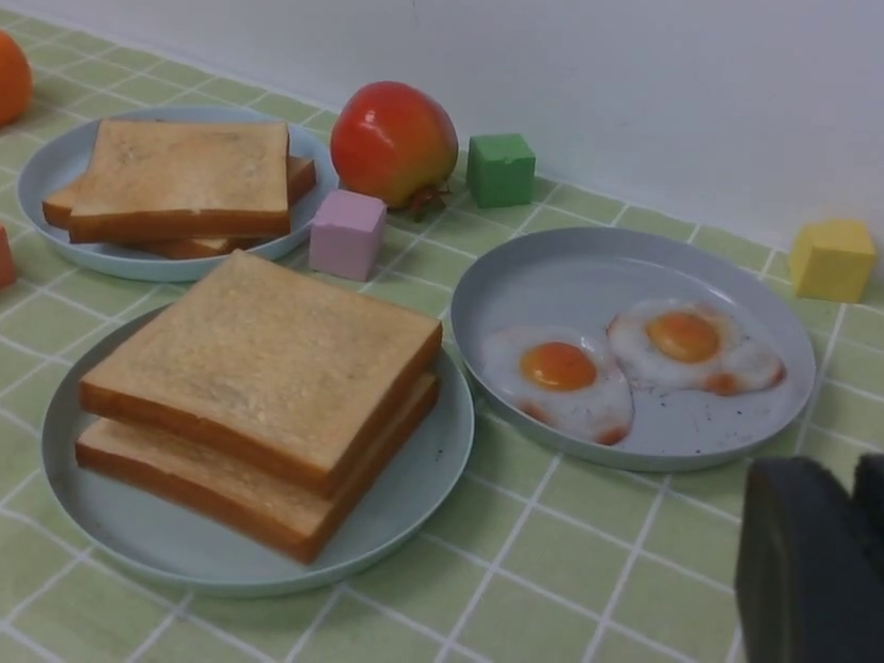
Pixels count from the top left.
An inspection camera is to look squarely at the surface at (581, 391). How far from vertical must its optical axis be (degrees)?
6
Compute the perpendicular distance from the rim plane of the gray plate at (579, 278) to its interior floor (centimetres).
1.5
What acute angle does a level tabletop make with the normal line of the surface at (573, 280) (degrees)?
87
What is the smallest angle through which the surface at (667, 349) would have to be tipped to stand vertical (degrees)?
81
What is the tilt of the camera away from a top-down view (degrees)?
51
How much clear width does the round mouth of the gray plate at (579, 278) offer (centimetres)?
17.3
